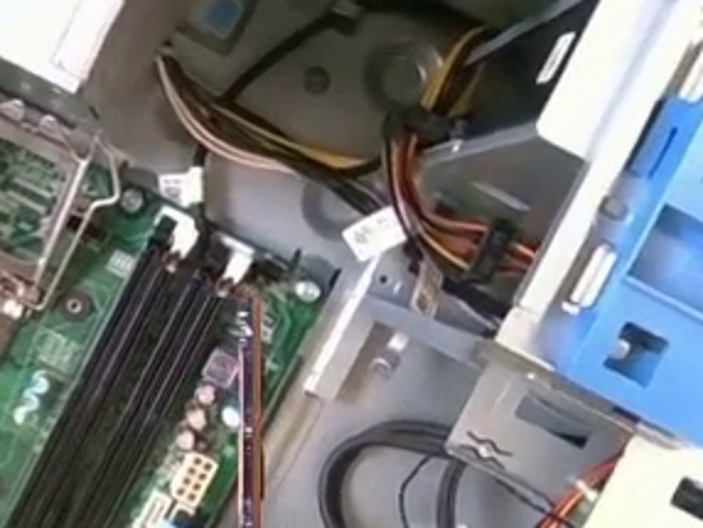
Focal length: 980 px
**Say which is nearer to the lens: pixel (478, 244) or pixel (138, 57).**
Pixel (138, 57)

**Along the viewing direction, how far away is pixel (473, 200)?**
13.4 inches

**Tell me the distance between the camera and pixel (200, 15).**
14.1 inches

**Judge whether pixel (485, 217) lies more than 34 inches away from the camera.**
No

**What is the direct line distance between pixel (478, 244) and pixel (138, 57)?**
5.3 inches

**Could you work out the distance between pixel (507, 477) and pixel (200, 15)?**
7.7 inches

**Find the depth of pixel (288, 516).**
14.9 inches

